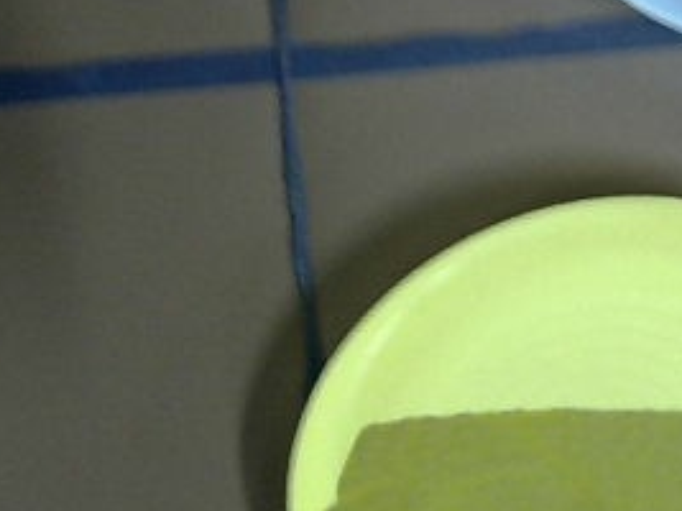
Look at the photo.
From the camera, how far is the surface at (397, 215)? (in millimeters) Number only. 336
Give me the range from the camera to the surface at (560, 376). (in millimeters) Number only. 354
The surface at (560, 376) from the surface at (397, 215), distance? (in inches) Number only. 2.8
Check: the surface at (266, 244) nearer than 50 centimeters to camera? Yes.
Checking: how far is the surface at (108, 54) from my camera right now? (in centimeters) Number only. 31.7
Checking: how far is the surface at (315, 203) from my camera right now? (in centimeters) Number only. 33.4
